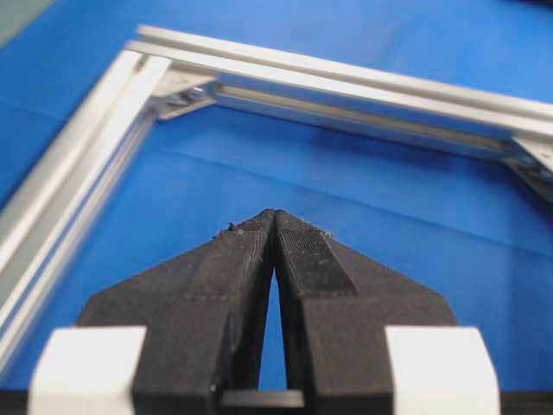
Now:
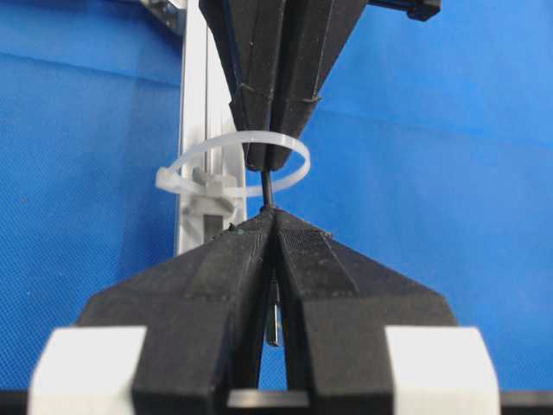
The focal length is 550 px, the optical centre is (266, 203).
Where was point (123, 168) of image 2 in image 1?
[513, 350]
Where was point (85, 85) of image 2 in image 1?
[462, 249]
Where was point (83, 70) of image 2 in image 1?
[457, 232]
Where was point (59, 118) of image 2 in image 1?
[442, 285]
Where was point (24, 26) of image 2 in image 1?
[397, 181]
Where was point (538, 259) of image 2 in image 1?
out of view
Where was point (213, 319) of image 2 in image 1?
on the gripper
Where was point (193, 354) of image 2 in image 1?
on the gripper
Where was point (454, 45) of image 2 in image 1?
out of view
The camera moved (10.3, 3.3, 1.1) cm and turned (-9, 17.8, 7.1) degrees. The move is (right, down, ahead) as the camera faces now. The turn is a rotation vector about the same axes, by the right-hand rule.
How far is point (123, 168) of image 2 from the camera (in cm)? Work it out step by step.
Same point in image 1: (513, 350)
Lens distortion: small
Without the rotation = (513, 350) rotated by (9, -17.8, -7.1) degrees = (333, 234)
Parallax in x = 333 - 123 = 210 px
Pixels from centre = 333 - 266 = 67 px
Depth = (focal length · move right - pixels from centre · move ahead) / parallax = (550 · 10.3 - 67 · 1.1) / 210 = (5665 - 73.7) / 210 = 5591.3 / 210 = 26.6 cm
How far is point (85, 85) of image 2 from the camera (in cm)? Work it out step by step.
Same point in image 1: (462, 249)
Lens distortion: small
Without the rotation = (462, 249) rotated by (9, -17.8, -7.1) degrees = (282, 149)
Parallax in x = 282 - 85 = 197 px
Pixels from centre = 282 - 266 = 16 px
Depth = (focal length · move right - pixels from centre · move ahead) / parallax = (550 · 10.3 - 16 · 1.1) / 197 = (5665 - 17.6) / 197 = 5647.4 / 197 = 28.7 cm
